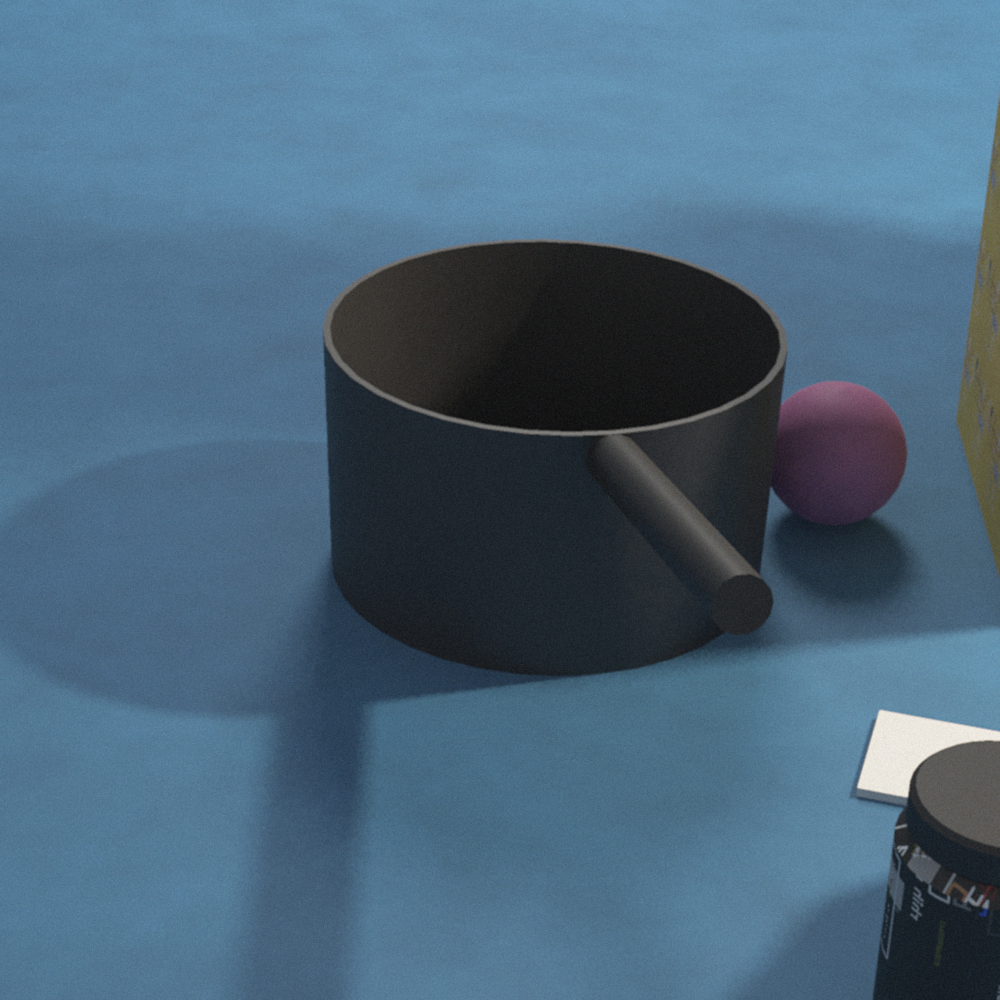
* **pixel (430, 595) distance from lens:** 1012 millimeters
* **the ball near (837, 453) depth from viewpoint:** 1095 millimeters
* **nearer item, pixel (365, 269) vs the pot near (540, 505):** the pot near (540, 505)
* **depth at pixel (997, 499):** 1110 millimeters
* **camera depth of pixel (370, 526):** 1022 millimeters
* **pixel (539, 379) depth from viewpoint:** 1162 millimeters
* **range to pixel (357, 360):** 1096 millimeters
